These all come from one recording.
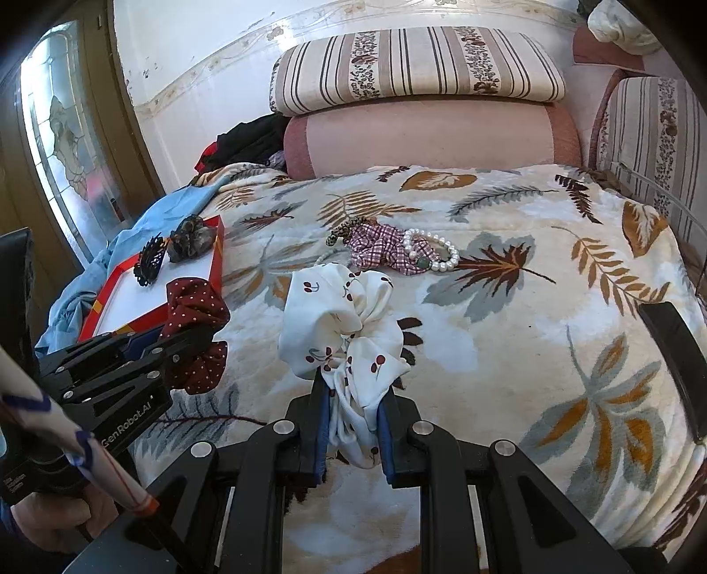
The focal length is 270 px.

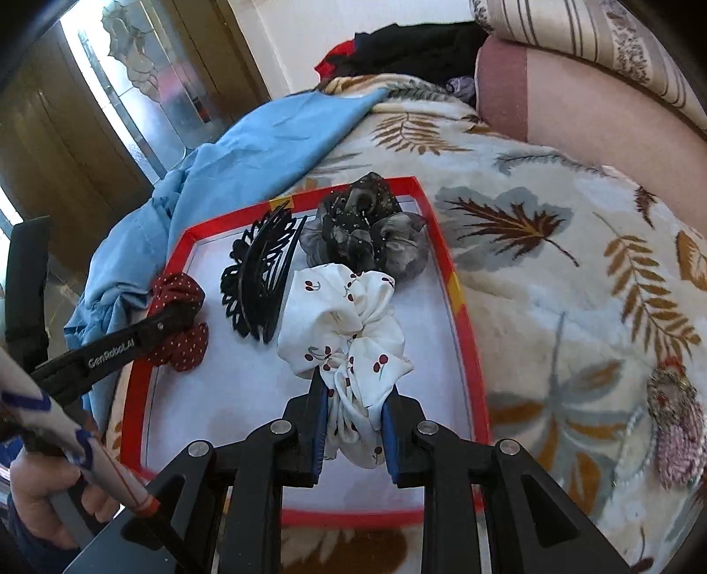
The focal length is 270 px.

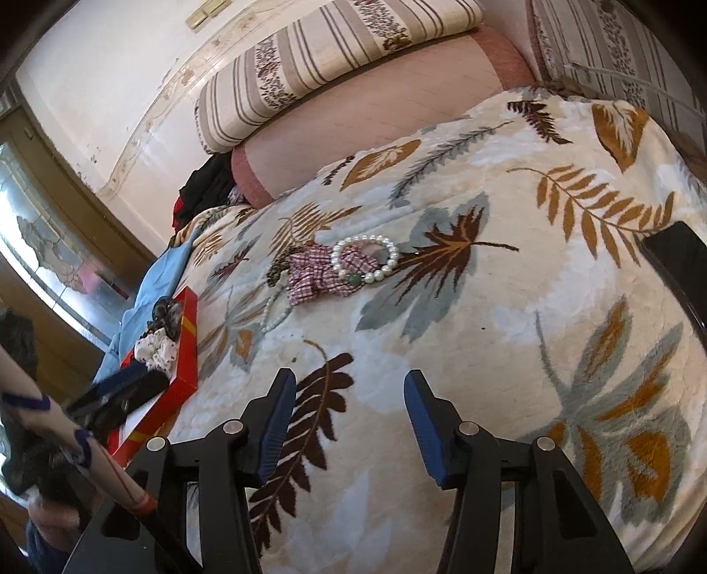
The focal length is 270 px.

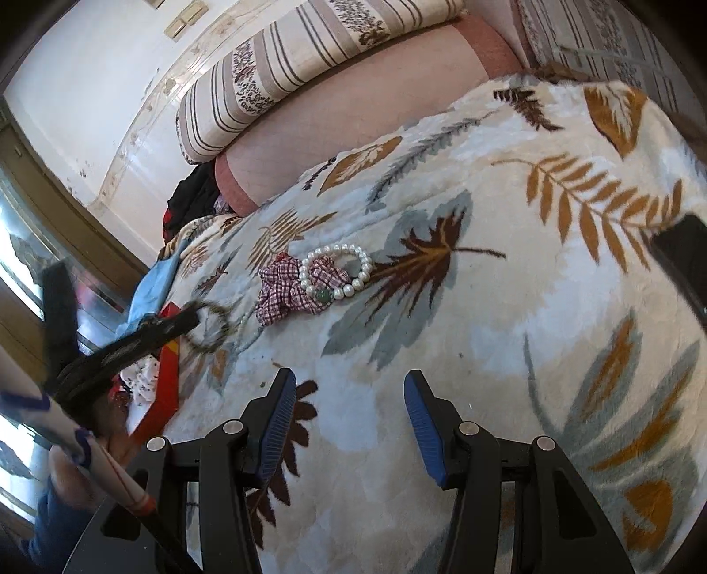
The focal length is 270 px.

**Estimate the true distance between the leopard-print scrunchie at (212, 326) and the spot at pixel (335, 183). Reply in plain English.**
The distance is about 264 mm.

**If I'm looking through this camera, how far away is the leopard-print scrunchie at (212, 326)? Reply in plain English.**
Around 326 mm.

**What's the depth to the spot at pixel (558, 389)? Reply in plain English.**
92 mm.

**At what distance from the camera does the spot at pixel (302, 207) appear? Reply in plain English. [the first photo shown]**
It's roughly 452 mm from the lens.

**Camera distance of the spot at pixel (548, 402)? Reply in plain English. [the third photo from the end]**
The depth is 130 mm.

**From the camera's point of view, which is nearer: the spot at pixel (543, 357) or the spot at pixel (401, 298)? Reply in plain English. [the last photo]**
The spot at pixel (543, 357) is in front.

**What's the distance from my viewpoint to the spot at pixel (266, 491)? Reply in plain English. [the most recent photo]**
It's roughly 142 mm from the lens.

